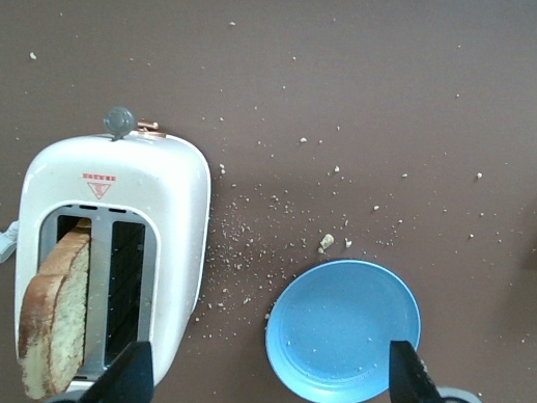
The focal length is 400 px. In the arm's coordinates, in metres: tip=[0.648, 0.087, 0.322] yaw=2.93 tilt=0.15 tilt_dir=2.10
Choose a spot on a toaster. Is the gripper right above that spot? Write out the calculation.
Toaster: pixel (139, 182)
Spot straight below the gripper: (261, 196)
Error right in the picture ≈ -0.094 m
Error up in the picture ≈ 0.046 m
Picture right, in the arm's axes = (cos(yaw), sin(yaw)) = (cos(2.93), sin(2.93)) = (-0.978, 0.210)
Picture up, in the arm's axes = (-sin(yaw), cos(yaw)) = (-0.210, -0.978)
Move = error right · picture right + error up · picture up = -0.094 · (-0.978, 0.210) + 0.046 · (-0.210, -0.978) = (0.082, -0.065) m
Goal = tip + move = (0.648, 0.087) + (0.082, -0.065) = (0.730, 0.022) m
Distance to move = √(0.082² + (-0.065)²) = 0.105 m
Lined up (within 0.02 m)? 0.105 ≥ 0.02, so no
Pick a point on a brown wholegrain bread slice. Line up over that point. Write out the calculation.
Brown wholegrain bread slice: pixel (53, 312)
Spot straight below the gripper: (261, 196)
Error right in the picture ≈ -0.138 m
Error up in the picture ≈ -0.026 m
Picture right, in the arm's axes = (cos(yaw), sin(yaw)) = (cos(2.93), sin(2.93)) = (-0.978, 0.210)
Picture up, in the arm's axes = (-sin(yaw), cos(yaw)) = (-0.210, -0.978)
Move = error right · picture right + error up · picture up = -0.138 · (-0.978, 0.210) + (-0.026) · (-0.210, -0.978) = (0.140, -0.004) m
Goal = tip + move = (0.648, 0.087) + (0.140, -0.004) = (0.788, 0.083) m
Distance to move = √(0.140² + (-0.004)²) = 0.140 m
Lined up before the move (within 0.02 m)? 0.140 ≥ 0.02, so no
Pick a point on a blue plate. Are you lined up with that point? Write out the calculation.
Blue plate: pixel (337, 318)
Spot straight below the gripper: (261, 196)
Error right in the picture ≈ 0.091 m
Error up in the picture ≈ -0.162 m
Picture right, in the arm's axes = (cos(yaw), sin(yaw)) = (cos(2.93), sin(2.93)) = (-0.978, 0.210)
Picture up, in the arm's axes = (-sin(yaw), cos(yaw)) = (-0.210, -0.978)
Move = error right · picture right + error up · picture up = 0.091 · (-0.978, 0.210) + (-0.162) · (-0.210, -0.978) = (-0.055, 0.178) m
Goal = tip + move = (0.648, 0.087) + (-0.055, 0.178) = (0.593, 0.265) m
Distance to move = √((-0.055)² + 0.178²) = 0.186 m
Lined up (within 0.02 m)? 0.186 ≥ 0.02, so no
